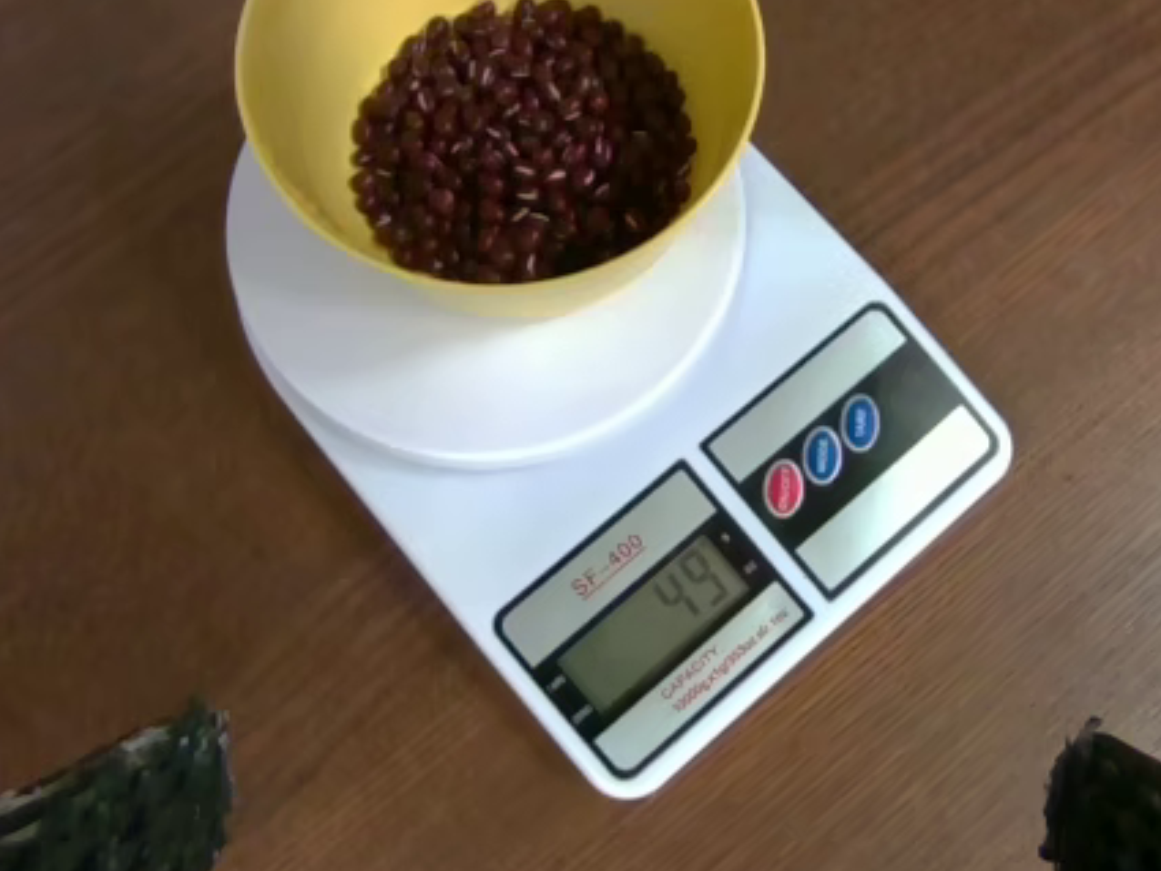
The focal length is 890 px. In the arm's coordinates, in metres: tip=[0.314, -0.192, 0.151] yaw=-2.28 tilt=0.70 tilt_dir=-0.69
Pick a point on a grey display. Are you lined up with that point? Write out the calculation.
Grey display: pixel (681, 610)
Spot straight below the gripper: (659, 721)
Error right in the picture: about 0.006 m
Error up in the picture: about 0.029 m
Picture right, in the arm's axes = (cos(yaw), sin(yaw)) = (cos(-2.28), sin(-2.28)) = (-0.651, -0.759)
Picture up, in the arm's axes = (-sin(yaw), cos(yaw)) = (0.759, -0.651)
Move = error right * picture right + error up * picture up = 0.006 * (-0.651, -0.759) + 0.029 * (0.759, -0.651) = (0.018, -0.023) m
Target = tip + move = (0.314, -0.192) + (0.018, -0.023) = (0.332, -0.215) m
Length of the move = sqrt(0.018^2 + (-0.023)^2) = 0.029 m
Lined up (within 0.02 m)? 0.029 >= 0.02, so no
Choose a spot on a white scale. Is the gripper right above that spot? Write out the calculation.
White scale: pixel (463, 378)
Spot straight below the gripper: (659, 721)
Error right in the picture: about -0.052 m
Error up in the picture: about 0.087 m
Picture right, in the arm's axes = (cos(yaw), sin(yaw)) = (cos(-2.28), sin(-2.28)) = (-0.651, -0.759)
Picture up, in the arm's axes = (-sin(yaw), cos(yaw)) = (0.759, -0.651)
Move = error right * picture right + error up * picture up = -0.052 * (-0.651, -0.759) + 0.087 * (0.759, -0.651) = (0.100, -0.017) m
Target = tip + move = (0.314, -0.192) + (0.100, -0.017) = (0.414, -0.209) m
Length of the move = sqrt(0.100^2 + (-0.017)^2) = 0.101 m
Lined up (within 0.02 m)? 0.101 >= 0.02, so no
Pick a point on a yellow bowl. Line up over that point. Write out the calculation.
Yellow bowl: pixel (708, 77)
Spot straight below the gripper: (659, 721)
Error right in the picture: about 0.012 m
Error up in the picture: about 0.161 m
Picture right, in the arm's axes = (cos(yaw), sin(yaw)) = (cos(-2.28), sin(-2.28)) = (-0.651, -0.759)
Picture up, in the arm's axes = (-sin(yaw), cos(yaw)) = (0.759, -0.651)
Move = error right * picture right + error up * picture up = 0.012 * (-0.651, -0.759) + 0.161 * (0.759, -0.651) = (0.114, -0.114) m
Target = tip + move = (0.314, -0.192) + (0.114, -0.114) = (0.428, -0.306) m
Length of the move = sqrt(0.114^2 + (-0.114)^2) = 0.161 m
Lined up already (within 0.02 m)? 0.161 >= 0.02, so no
